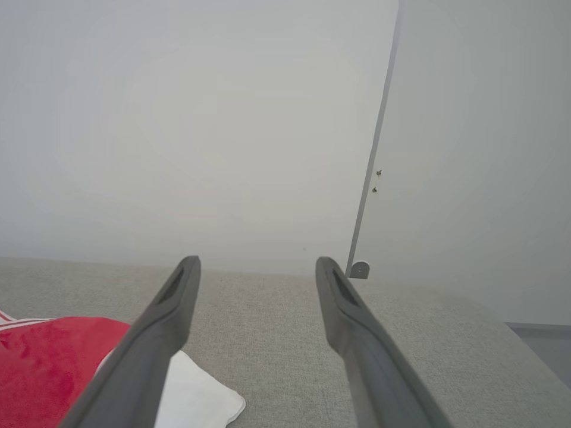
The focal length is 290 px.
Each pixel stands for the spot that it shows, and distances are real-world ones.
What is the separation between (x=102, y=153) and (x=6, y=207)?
257 millimetres

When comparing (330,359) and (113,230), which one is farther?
(113,230)

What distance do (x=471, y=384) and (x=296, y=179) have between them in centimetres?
40.4

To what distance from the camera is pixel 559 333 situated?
83.2 centimetres

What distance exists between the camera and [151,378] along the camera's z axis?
0.203 feet

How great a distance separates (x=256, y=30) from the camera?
485mm

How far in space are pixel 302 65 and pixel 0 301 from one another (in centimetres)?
54.4

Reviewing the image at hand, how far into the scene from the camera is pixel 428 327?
358 millimetres

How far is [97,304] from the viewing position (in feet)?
1.033

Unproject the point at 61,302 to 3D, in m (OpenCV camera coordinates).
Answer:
(-0.265, 0.104, 0.312)

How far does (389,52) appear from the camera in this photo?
509 millimetres

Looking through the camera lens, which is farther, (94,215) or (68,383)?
(94,215)

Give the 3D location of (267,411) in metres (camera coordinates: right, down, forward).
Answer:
(-0.014, 0.160, 0.224)

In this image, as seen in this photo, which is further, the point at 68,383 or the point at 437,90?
the point at 437,90

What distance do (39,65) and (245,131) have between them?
371mm

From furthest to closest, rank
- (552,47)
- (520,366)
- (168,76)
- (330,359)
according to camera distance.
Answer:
(552,47) > (168,76) > (520,366) > (330,359)

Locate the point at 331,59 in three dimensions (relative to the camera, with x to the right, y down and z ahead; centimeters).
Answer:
(7.3, -25.3, 50.7)

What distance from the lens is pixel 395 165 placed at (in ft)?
2.093

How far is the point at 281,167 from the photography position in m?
0.563

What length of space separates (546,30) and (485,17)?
122 millimetres

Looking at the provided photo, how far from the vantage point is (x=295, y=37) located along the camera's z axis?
493mm

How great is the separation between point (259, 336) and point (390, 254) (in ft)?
1.639

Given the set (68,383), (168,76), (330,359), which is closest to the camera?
(68,383)
